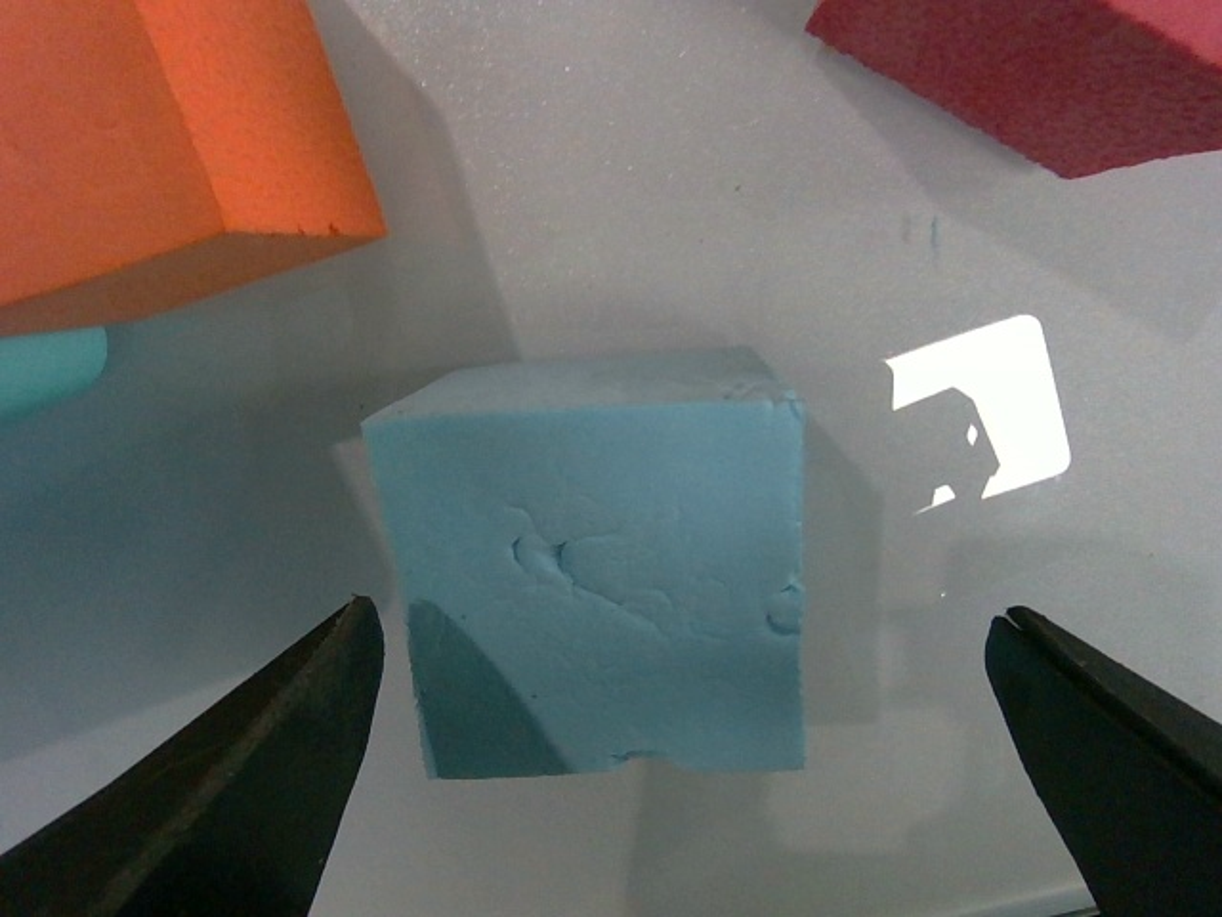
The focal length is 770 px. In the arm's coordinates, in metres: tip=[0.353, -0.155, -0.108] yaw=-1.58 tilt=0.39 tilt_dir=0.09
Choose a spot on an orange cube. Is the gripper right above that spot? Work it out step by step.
Orange cube: pixel (153, 136)
Where the gripper would land: (674, 615)
Gap right in the picture ≈ -0.074 m
Gap up in the picture ≈ 0.064 m
Picture right, in the arm's axes = (cos(yaw), sin(yaw)) = (cos(-1.58), sin(-1.58)) = (-0.009, -1.000)
Picture up, in the arm's axes = (-sin(yaw), cos(yaw)) = (1.000, -0.009)
Move = gap right * picture right + gap up * picture up = -0.074 * (-0.009, -1.000) + 0.064 * (1.000, -0.009) = (0.065, 0.073) m
Target = tip + move = (0.353, -0.155) + (0.065, 0.073) = (0.418, -0.082) m
Length of the move = sqrt(0.065^2 + 0.073^2) = 0.098 m
Lined up (within 0.02 m)? 0.098 >= 0.02, so no
